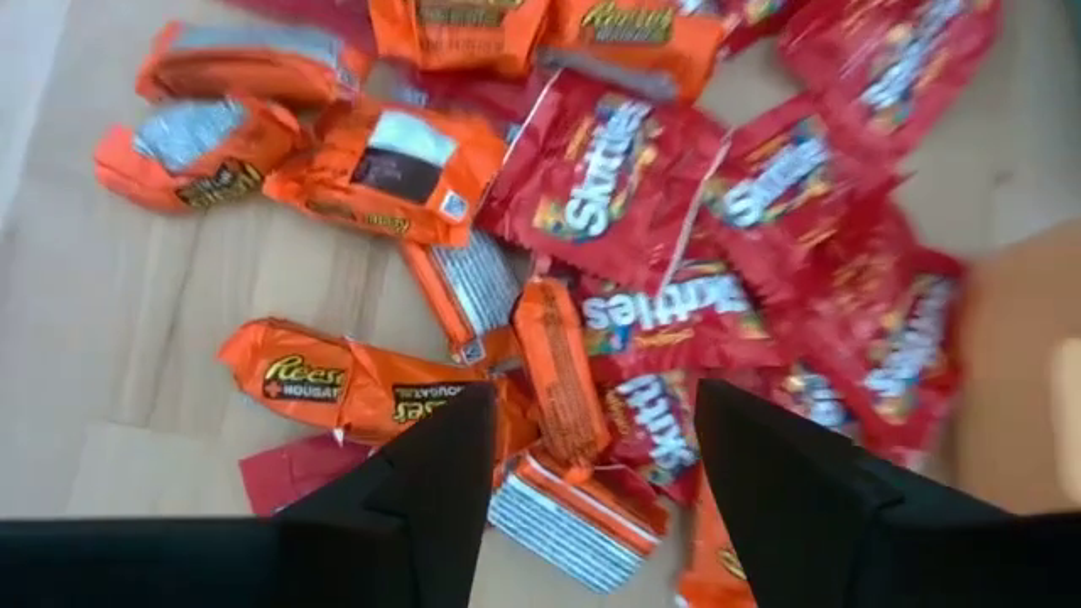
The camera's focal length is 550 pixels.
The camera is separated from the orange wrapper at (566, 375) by 18.0 centimeters.
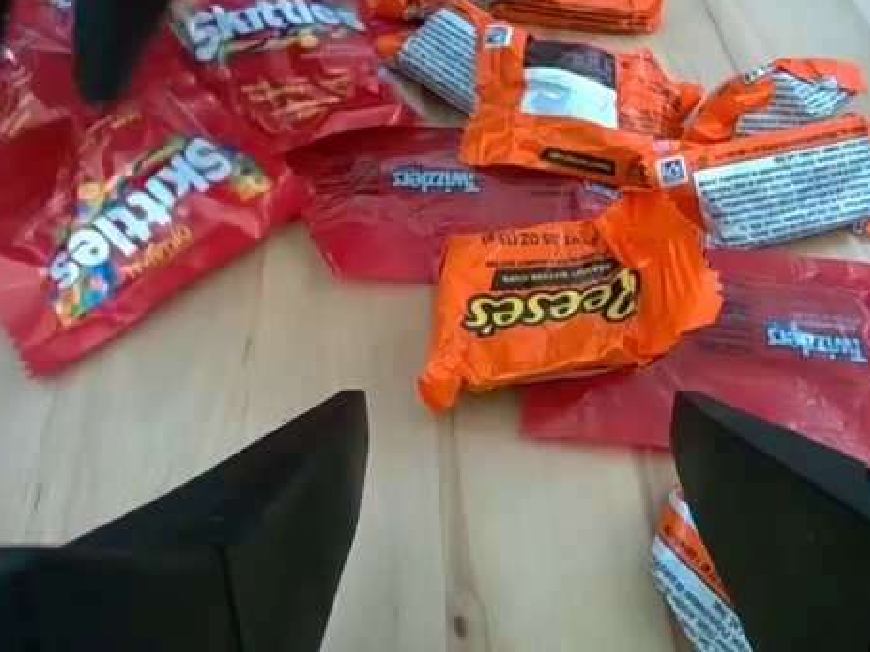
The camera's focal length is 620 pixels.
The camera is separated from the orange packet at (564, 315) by 15.1 centimeters.
